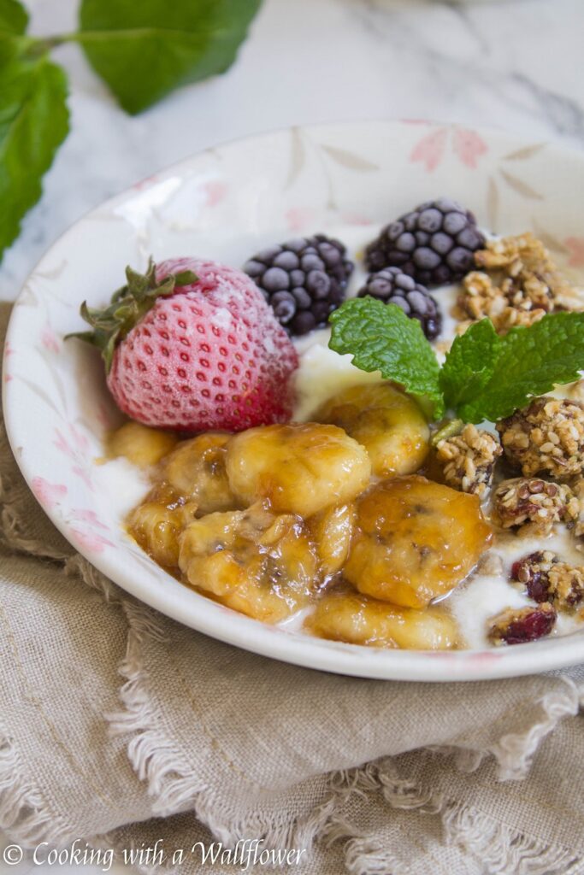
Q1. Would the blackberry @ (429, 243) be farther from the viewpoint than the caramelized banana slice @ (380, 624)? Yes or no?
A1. Yes

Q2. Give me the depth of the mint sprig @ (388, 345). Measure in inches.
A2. Its depth is about 11.6 inches.

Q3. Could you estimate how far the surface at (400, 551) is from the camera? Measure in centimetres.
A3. The camera is 27.2 centimetres from the surface at (400, 551).

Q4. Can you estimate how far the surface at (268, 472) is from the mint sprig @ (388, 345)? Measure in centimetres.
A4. They're about 3.7 centimetres apart.

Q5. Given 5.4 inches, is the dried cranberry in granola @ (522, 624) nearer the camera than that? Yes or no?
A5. No

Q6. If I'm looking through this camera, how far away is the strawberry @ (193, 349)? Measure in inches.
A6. The depth is 11.7 inches.

